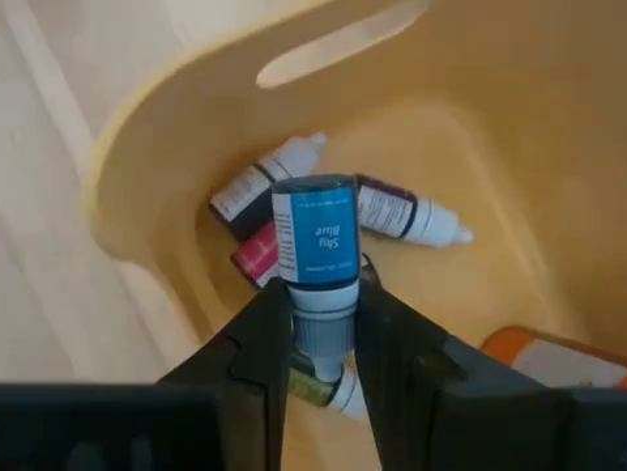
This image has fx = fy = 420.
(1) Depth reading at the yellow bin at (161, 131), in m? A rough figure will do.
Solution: 0.10 meters.
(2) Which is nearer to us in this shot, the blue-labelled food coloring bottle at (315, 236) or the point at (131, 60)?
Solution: The blue-labelled food coloring bottle at (315, 236).
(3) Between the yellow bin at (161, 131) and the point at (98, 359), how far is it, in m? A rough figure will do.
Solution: 0.10 meters.
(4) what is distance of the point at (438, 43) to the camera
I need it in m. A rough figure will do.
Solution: 0.13 meters.
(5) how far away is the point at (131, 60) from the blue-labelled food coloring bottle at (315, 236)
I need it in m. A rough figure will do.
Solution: 0.12 meters.
